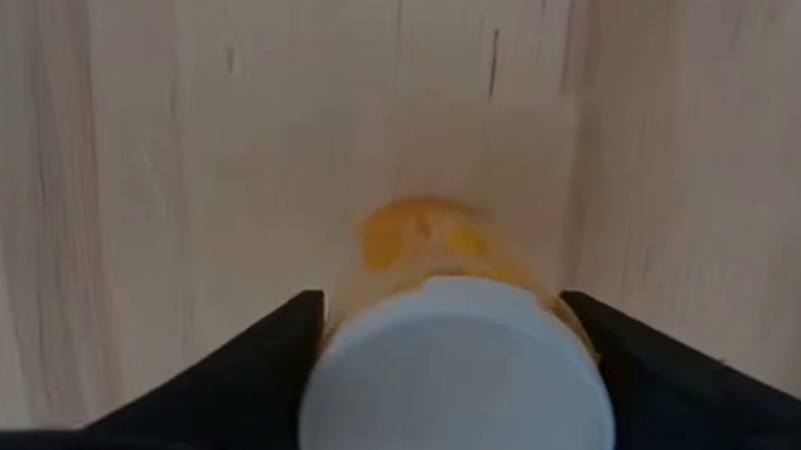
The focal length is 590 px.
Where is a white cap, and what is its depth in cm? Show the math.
Position in the image: (457, 418)
Edge pixels: (301, 410), (610, 410)
Span in the image = 610 - 301 = 309 px
True span ≈ 4.0 cm
Distance = focal length · true span / span in the image = 590 · 4.0 / 309 = 7.6 cm
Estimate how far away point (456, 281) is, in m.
0.079
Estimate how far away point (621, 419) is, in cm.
8.2
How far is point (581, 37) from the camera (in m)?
0.135
